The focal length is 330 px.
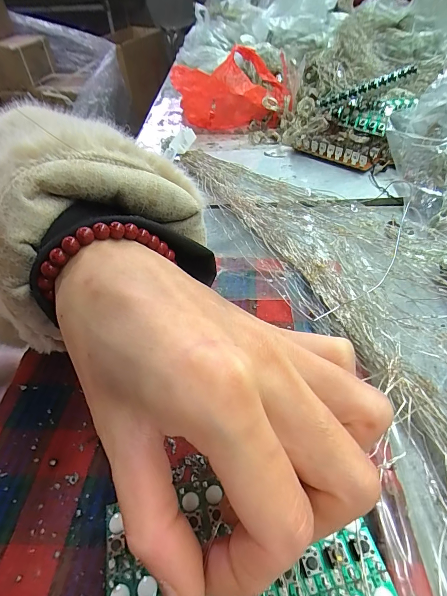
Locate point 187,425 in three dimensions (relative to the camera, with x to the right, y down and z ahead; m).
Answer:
(-0.009, 0.030, 0.079)

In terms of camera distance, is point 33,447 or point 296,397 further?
point 33,447

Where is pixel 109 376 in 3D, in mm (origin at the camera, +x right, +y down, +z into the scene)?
(-32, 22, 92)

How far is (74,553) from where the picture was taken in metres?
0.133

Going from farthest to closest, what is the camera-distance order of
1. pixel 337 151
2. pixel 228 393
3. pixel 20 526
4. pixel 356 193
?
pixel 337 151, pixel 356 193, pixel 20 526, pixel 228 393

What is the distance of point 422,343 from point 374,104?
26.4cm

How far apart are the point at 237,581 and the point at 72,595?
0.079 metres

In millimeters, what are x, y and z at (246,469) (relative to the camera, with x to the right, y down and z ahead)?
(6, 40, 78)

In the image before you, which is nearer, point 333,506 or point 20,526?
point 333,506

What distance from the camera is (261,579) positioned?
85 mm

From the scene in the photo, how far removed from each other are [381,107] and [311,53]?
0.711ft

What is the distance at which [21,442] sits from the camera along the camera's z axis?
163mm

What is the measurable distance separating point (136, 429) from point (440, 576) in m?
0.132

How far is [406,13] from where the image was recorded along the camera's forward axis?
20.30 inches

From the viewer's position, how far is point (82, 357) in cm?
10.4

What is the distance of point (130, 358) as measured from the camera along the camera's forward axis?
8.7cm

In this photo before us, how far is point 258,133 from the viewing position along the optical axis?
41.8 cm

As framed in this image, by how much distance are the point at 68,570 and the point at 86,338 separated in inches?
3.93

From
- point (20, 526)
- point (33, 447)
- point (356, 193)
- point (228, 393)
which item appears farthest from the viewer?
point (356, 193)

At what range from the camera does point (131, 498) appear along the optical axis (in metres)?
0.095

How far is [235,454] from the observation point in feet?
0.254

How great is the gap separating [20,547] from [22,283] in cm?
10.7

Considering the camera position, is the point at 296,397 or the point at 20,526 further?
the point at 20,526
